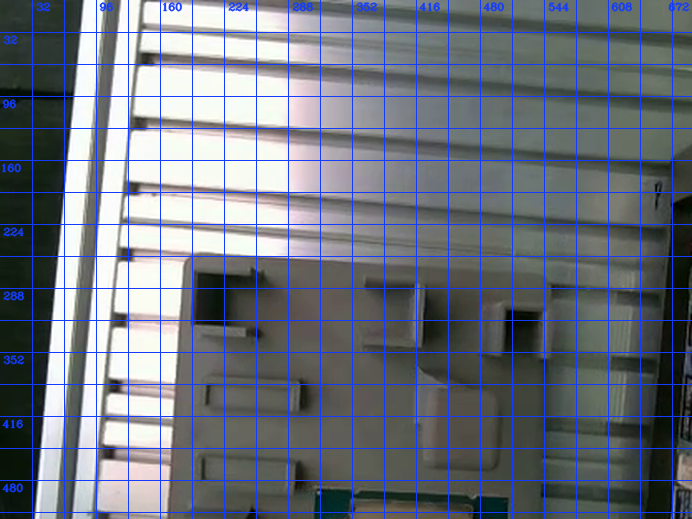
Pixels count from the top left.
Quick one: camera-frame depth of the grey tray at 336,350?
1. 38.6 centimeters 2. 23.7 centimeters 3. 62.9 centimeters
1

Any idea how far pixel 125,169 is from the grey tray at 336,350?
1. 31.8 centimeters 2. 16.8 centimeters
2

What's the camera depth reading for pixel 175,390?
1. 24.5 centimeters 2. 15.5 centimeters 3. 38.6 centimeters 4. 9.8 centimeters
3

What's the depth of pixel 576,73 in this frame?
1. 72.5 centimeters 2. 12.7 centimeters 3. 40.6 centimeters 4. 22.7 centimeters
3

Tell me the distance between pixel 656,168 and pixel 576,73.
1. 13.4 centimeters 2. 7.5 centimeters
2

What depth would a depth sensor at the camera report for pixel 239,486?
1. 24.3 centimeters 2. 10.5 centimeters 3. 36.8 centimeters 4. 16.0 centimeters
3

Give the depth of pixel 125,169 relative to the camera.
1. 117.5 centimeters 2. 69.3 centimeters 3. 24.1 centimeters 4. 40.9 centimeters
4

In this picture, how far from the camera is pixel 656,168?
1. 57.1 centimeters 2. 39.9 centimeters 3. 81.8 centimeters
2

